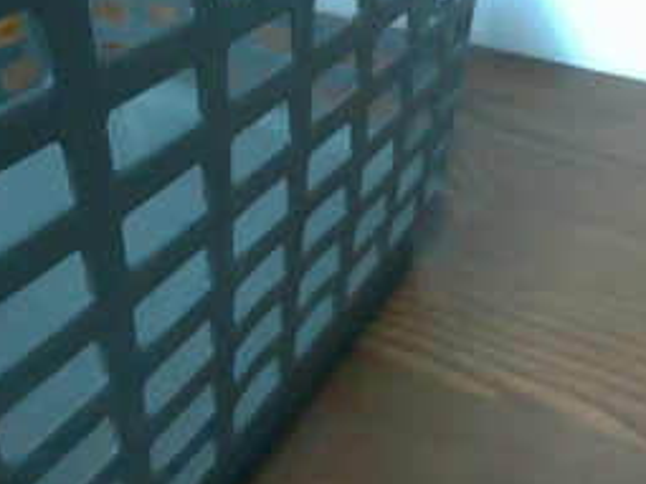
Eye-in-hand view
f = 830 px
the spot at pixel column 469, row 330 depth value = 14 inches
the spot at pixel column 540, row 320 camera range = 15 inches
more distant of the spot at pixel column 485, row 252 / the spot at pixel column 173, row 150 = the spot at pixel column 485, row 252
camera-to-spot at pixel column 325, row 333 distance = 12 inches
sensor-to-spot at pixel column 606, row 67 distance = 24 inches
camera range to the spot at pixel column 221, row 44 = 7 inches
